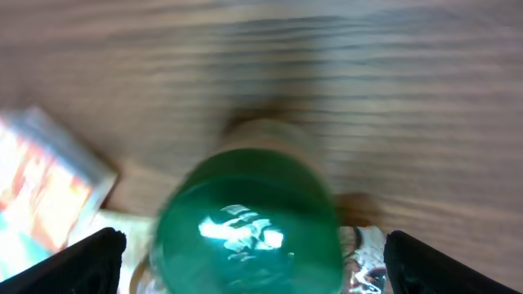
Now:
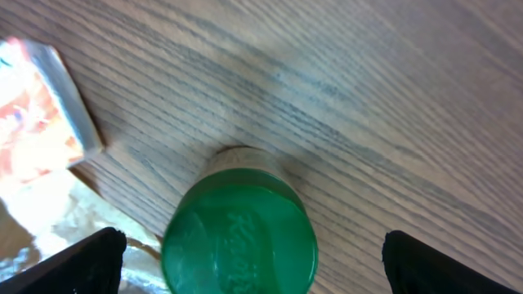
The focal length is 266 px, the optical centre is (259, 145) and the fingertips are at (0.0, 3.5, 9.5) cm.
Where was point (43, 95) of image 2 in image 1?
[32, 153]
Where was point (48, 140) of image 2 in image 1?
[56, 190]
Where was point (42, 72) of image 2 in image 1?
[24, 133]
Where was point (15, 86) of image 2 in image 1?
[9, 162]
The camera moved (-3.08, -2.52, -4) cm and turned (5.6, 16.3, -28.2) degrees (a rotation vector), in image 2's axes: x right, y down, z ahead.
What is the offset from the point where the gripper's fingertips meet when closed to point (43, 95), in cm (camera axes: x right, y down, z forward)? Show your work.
In image 1: (32, 153)
Lens distortion: small
With the camera's turn undone = (32, 153) rotated by (-5.6, -16.3, 28.2) degrees = (-109, 17)
Parallax in x = -109 - 43 = -152 px
Pixels from centre = -109 - 259 = -368 px
Depth = (focal length * move right - pixels from centre * move ahead) / parallax = (266 * (-3.08) - (-368) * (-4)) / (-152) = (-819.28 - 1472) / (-152) = -2291.28 / (-152) = 15.1 cm
Right of the camera: about -12.4 cm
Down from the camera: about -2.9 cm
Offset = (right, down, depth) - fingertips = (-12.4, -2.9, 15.1) - (0.0, 3.5, 9.5) = (-12.4, -6.4, 5.6) cm
Between the fingers? no
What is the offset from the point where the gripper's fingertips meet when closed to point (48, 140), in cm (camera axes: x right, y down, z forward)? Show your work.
In image 1: (56, 190)
Lens distortion: small
With the camera's turn undone = (56, 190) rotated by (-5.6, -16.3, 28.2) degrees = (-104, 76)
Parallax in x = -104 - 48 = -152 px
Pixels from centre = -104 - 259 = -363 px
Depth = (focal length * move right - pixels from centre * move ahead) / parallax = (266 * (-3.08) - (-363) * (-4)) / (-152) = (-819.28 - 1452) / (-152) = -2271.28 / (-152) = 14.9 cm
Right of the camera: about -12.0 cm
Down from the camera: about -0.3 cm
Offset = (right, down, depth) - fingertips = (-12.0, -0.3, 14.9) - (0.0, 3.5, 9.5) = (-12.0, -3.8, 5.4) cm
Between the fingers? no
